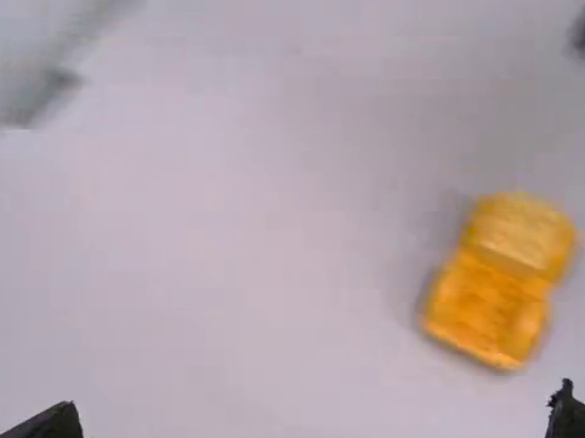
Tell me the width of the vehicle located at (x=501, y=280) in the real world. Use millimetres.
55 mm
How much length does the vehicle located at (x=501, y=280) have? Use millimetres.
93 mm
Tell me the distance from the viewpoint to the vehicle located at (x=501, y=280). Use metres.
0.252 m
